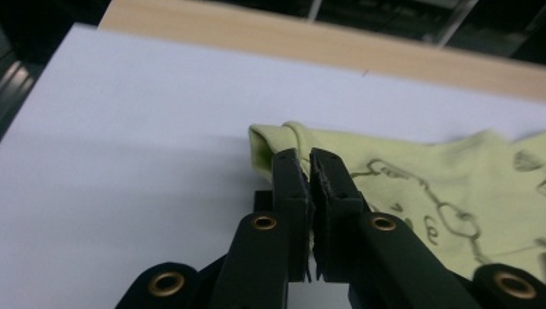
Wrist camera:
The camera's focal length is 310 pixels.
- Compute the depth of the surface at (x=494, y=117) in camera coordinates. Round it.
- About 0.24 meters from the camera.
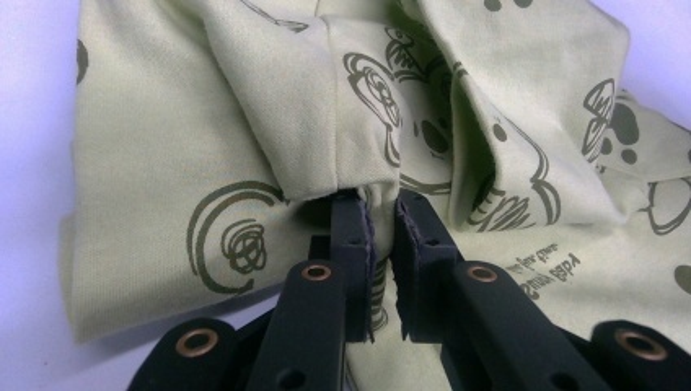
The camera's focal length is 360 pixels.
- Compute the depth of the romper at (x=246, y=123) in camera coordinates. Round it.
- About 0.10 meters from the camera.
